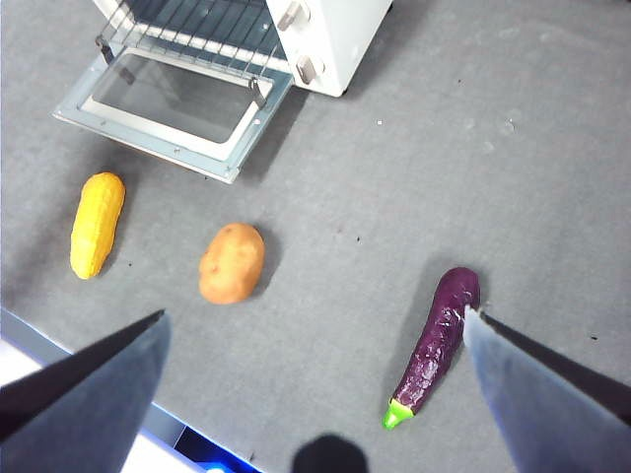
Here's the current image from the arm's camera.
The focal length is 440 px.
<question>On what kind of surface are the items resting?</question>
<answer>The items are resting on a flat, dark grey surface.</answer>
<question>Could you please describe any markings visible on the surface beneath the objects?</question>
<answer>The surface is marked with small dark specks and a few pale scuffs.</answer>
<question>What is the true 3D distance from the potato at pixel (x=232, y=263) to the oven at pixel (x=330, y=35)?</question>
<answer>10.0 inches</answer>
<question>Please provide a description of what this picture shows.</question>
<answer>The picture shows a toaster oven with its door open, alongside a yellow vegetable, a brown potato and a purple eggplant, with parts of a gripper at the lower edge.</answer>
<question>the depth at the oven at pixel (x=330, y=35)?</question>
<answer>Around 18.0 inches.</answer>
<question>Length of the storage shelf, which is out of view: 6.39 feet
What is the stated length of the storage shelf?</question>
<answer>6.39 feet</answer>
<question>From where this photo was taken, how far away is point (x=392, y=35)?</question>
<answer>It's about 23.3 inches away.</answer>
